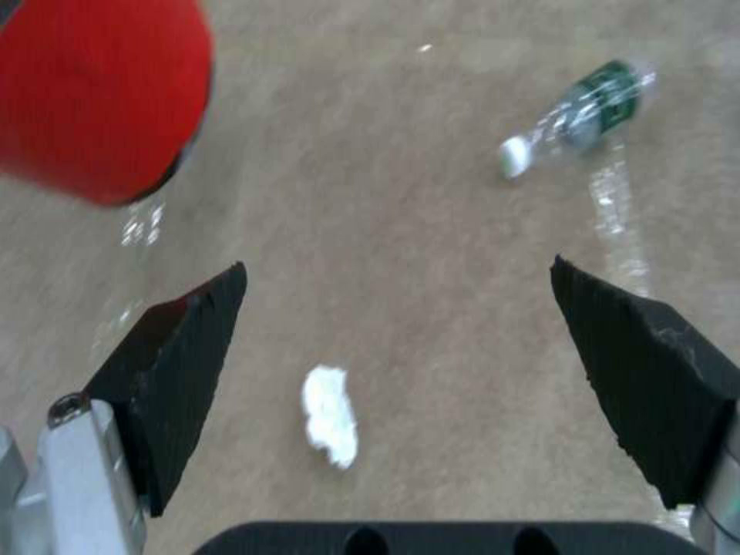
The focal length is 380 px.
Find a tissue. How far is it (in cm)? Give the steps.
Pixel: (330, 416)
Edge pixels: (305, 421), (354, 413)
Size in pixels = sqrt((354 - 305)^2 + (421 - 413)^2) = 50 px
Physical size: about 4.4 cm
Distance = focal length * physical size / size in pixels = 380 * 4.4 / 50 = 33.4 cm
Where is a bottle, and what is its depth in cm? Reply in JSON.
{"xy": [578, 116], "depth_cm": 39.9}
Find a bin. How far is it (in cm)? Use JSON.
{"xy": [100, 92], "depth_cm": 21.0}
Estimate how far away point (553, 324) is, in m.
0.372
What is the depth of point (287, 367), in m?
0.366
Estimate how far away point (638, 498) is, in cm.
32.1
